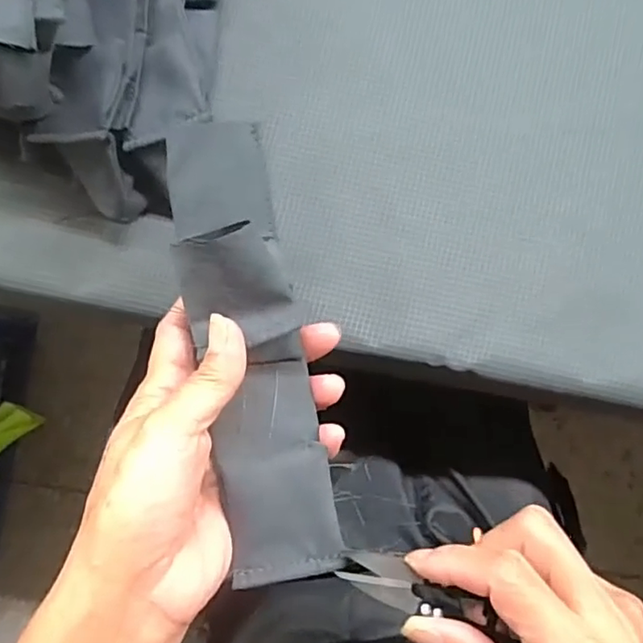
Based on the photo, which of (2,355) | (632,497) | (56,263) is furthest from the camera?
(632,497)

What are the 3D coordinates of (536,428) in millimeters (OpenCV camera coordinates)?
(445, 221, 1217)

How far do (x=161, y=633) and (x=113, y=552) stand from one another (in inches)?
1.54

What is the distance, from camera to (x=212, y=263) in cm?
23.2

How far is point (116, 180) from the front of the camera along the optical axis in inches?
11.60

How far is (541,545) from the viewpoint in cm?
20.9

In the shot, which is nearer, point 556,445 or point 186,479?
point 186,479

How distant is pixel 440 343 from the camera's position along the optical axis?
33.6 centimetres

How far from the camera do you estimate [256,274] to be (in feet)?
0.774

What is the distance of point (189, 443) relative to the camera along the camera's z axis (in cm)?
21.3

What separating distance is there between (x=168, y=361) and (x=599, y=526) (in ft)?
3.973

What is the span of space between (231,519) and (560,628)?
0.125m

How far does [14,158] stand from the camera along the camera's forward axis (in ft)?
1.089

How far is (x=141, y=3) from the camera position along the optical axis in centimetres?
29.4

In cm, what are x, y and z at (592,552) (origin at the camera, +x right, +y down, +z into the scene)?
(55.6, 47.4, 120.6)

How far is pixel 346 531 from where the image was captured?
1.378ft

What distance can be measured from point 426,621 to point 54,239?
0.272m

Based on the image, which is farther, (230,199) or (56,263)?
(56,263)

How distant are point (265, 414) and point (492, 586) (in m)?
0.109

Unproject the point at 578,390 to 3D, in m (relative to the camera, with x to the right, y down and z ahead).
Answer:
(0.144, 0.039, 0.331)

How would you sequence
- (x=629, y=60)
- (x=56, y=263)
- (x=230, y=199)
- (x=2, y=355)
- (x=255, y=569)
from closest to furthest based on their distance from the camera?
1. (x=255, y=569)
2. (x=230, y=199)
3. (x=56, y=263)
4. (x=629, y=60)
5. (x=2, y=355)

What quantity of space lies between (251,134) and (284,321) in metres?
0.089
